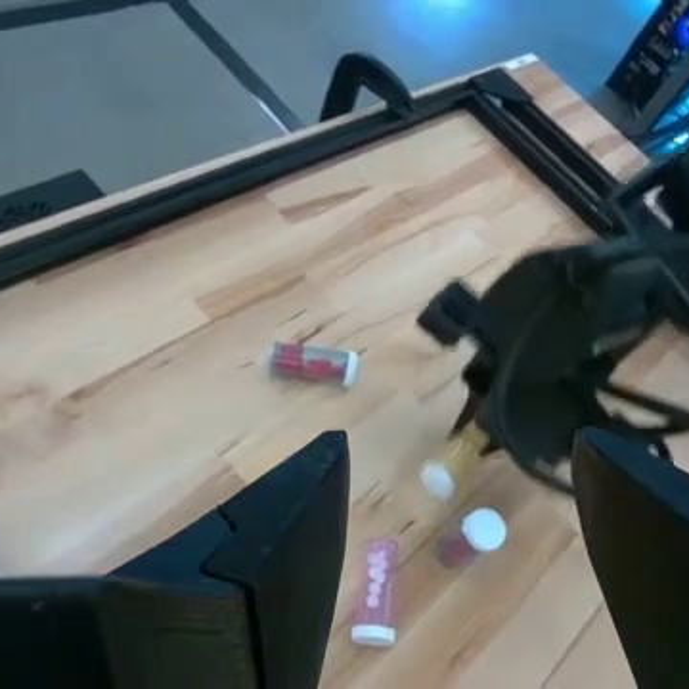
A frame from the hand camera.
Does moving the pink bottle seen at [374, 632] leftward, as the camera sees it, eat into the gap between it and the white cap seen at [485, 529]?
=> no
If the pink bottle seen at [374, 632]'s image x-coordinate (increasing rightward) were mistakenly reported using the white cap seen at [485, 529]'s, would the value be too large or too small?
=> too large
